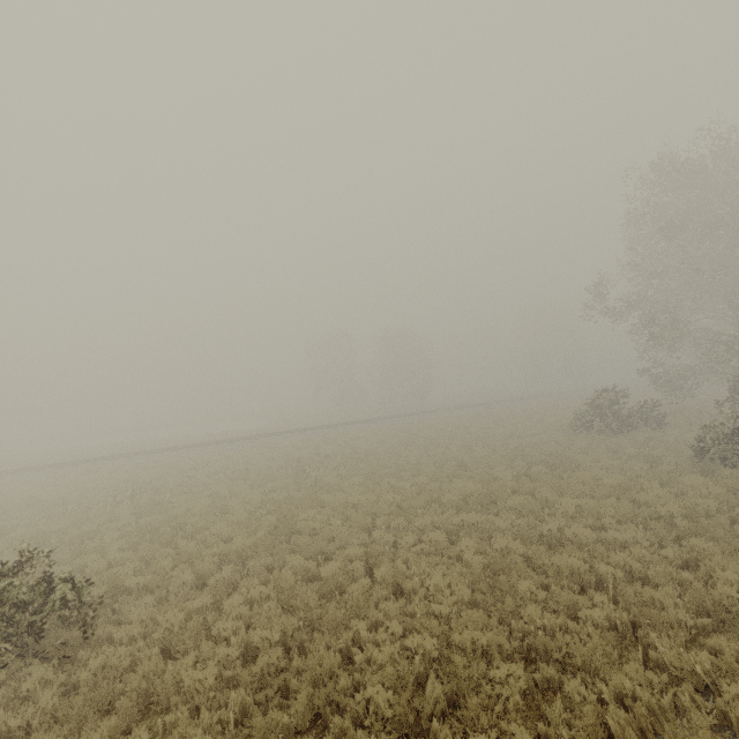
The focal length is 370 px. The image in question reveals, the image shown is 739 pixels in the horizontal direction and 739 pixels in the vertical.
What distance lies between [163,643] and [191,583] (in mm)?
2018

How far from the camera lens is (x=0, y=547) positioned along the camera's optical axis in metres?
12.7

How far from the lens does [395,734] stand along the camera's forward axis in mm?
4781

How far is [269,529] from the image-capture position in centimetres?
1228

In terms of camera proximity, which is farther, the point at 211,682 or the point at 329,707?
the point at 211,682

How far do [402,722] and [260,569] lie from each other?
562cm

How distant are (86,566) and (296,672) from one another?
9224 millimetres

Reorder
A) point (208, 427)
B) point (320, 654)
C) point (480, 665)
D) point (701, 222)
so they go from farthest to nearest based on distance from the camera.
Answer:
point (208, 427) > point (701, 222) > point (320, 654) > point (480, 665)

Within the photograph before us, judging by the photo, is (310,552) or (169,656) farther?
(310,552)

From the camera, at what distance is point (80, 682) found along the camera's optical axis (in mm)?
5926

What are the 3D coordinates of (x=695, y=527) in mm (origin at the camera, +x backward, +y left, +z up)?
(-9672, -8538, -4126)

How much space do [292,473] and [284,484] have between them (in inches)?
54.5

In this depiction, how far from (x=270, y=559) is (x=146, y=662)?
157 inches

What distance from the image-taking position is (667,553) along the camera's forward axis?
8.55 metres

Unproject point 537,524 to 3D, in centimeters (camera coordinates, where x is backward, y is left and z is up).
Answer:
(-1000, -455, -420)

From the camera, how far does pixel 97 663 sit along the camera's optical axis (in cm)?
613

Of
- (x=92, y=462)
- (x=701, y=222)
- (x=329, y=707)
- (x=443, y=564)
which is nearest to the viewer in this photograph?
(x=329, y=707)

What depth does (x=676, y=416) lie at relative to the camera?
2555cm

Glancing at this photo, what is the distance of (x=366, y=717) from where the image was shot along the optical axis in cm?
538

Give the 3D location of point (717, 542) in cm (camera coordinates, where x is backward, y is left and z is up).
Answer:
(-864, -814, -404)

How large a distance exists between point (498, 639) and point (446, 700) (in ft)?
4.00

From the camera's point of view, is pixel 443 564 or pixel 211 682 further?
pixel 443 564
